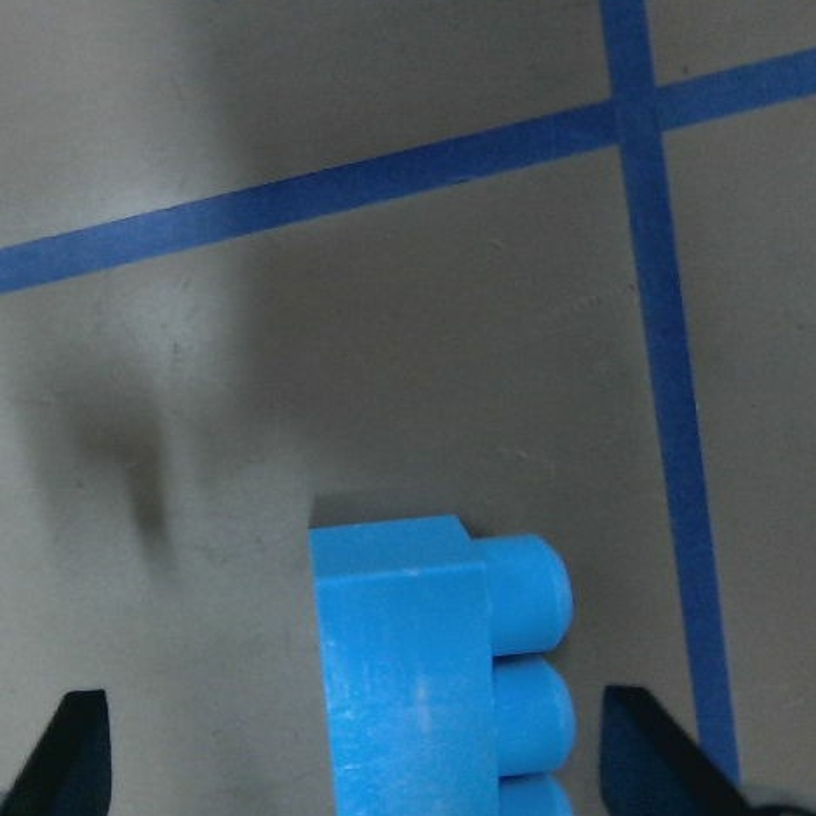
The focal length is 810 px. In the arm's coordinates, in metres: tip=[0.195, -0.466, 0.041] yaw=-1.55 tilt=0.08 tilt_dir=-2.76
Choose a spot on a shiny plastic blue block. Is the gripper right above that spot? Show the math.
Shiny plastic blue block: at (449, 715)
Where the gripper would land: (351, 658)
Offset right in the image ≈ 0.022 m
Offset up in the image ≈ -0.015 m
Image right, in the arm's axes = (cos(yaw), sin(yaw)) = (cos(-1.55), sin(-1.55)) = (0.021, -1.000)
Image up, in the arm's axes = (-sin(yaw), cos(yaw)) = (1.000, 0.021)
Move = offset right · image right + offset up · image up = 0.022 · (0.021, -1.000) + (-0.015) · (1.000, 0.021) = (-0.015, -0.022) m
Goal = tip + move = (0.195, -0.466) + (-0.015, -0.022) = (0.180, -0.488) m
Length of the move = √((-0.015)² + (-0.022)²) = 0.027 m
Lined up (within 0.02 m)? 0.027 ≥ 0.02, so no
